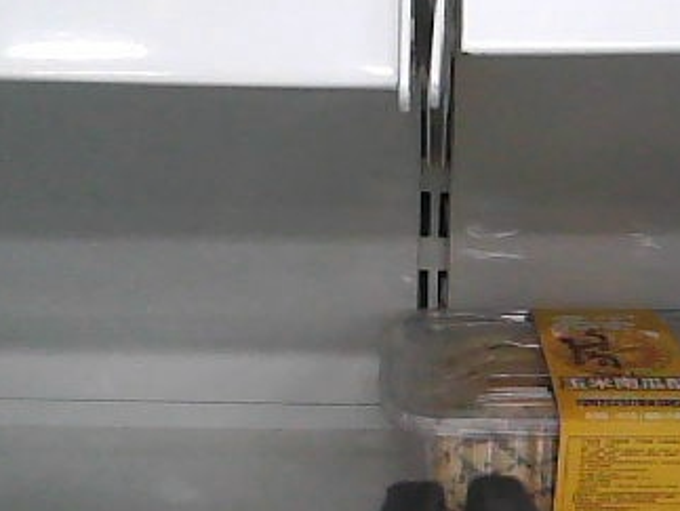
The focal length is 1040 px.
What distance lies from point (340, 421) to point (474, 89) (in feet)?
0.751

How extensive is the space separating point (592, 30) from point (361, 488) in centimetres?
41.9

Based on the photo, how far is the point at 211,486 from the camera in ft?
2.000

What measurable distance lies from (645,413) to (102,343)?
1.142 feet

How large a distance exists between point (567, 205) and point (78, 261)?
0.974 ft

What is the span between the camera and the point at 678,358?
0.527m

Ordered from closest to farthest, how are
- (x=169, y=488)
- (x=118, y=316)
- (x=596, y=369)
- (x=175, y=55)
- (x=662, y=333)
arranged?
(x=175, y=55) < (x=596, y=369) < (x=662, y=333) < (x=169, y=488) < (x=118, y=316)

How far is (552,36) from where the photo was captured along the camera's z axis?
23.2 centimetres

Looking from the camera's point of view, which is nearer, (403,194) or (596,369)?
(596,369)

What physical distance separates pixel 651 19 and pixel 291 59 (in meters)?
0.083

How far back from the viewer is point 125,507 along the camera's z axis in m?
0.590

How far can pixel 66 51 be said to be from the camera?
25.5 centimetres

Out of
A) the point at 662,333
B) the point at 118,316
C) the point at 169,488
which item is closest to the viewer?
the point at 662,333

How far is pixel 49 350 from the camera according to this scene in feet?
2.205

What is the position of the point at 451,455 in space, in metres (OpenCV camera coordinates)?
(0.055, 0.099, 0.508)

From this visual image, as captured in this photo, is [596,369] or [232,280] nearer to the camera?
[596,369]

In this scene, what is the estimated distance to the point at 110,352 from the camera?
0.669m

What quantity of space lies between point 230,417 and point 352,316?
105 mm

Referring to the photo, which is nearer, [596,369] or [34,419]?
[596,369]

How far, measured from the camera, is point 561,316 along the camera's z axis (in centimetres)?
59.3

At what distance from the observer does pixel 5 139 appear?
63.5cm

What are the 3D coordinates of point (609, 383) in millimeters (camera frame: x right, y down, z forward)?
(133, 63, 500)

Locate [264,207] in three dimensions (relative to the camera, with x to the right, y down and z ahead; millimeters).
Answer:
(-44, -29, 631)
